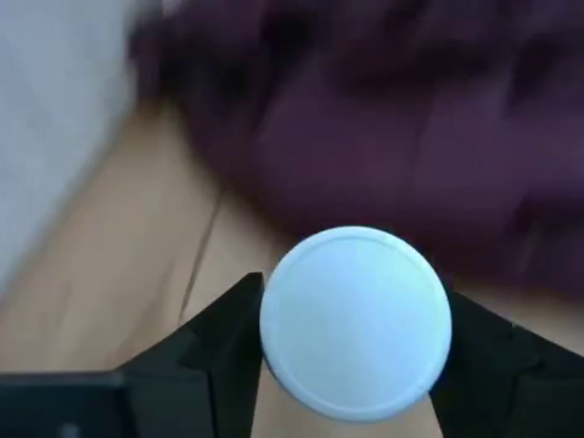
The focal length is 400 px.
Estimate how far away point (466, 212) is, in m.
0.19
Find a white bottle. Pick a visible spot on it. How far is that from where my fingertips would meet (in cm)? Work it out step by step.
Where the fingertips would meet: at (338, 292), depth ~ 11.0 cm
White bottle: at (355, 323), depth ~ 7.7 cm
Ahead = object depth - fingertip depth = 7.7 - 11.0 = -3.3 cm
Right of the fingertips ~ 0.1 cm
Down from the fingertips ~ 0.0 cm
Total distance = sqrt(ahead**2 + right**2 + down**2) = sqrt((-3.3)**2 + 0.1**2 + 0.0**2) = 3.3 cm
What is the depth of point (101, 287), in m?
0.20
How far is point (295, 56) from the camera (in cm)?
23.0
